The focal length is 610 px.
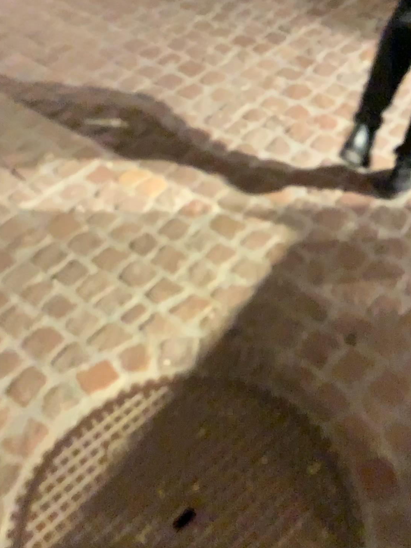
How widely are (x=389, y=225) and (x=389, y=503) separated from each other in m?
0.89

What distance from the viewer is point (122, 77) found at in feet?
8.42

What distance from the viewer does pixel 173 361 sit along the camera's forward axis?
1556 millimetres

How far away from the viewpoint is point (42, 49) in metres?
2.73

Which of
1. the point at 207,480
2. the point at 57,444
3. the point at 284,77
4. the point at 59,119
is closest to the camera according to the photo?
the point at 207,480

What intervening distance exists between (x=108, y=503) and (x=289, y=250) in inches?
34.7

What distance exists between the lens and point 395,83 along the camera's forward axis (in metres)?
1.82

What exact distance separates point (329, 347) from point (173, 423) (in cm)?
44

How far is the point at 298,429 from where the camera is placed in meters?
1.40

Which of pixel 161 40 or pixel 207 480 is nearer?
pixel 207 480

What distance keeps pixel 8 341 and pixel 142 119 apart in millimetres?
1086

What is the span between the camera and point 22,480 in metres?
1.35

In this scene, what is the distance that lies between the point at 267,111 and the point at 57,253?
1007 millimetres

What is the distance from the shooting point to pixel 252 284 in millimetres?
1721

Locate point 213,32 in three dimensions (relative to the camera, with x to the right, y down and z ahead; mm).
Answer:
(35, -1098, 2810)

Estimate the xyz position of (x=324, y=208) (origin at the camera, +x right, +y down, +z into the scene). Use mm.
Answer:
(374, -208, 1939)

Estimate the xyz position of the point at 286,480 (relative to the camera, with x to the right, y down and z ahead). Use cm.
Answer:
(17, 44, 131)

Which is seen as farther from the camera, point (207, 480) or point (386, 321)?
point (386, 321)

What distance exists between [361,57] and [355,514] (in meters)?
1.98

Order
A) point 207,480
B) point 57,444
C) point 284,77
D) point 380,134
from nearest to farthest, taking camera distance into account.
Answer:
point 207,480, point 57,444, point 380,134, point 284,77

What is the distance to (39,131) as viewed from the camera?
7.60 feet

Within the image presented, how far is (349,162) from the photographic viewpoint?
187 centimetres

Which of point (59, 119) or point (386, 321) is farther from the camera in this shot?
point (59, 119)
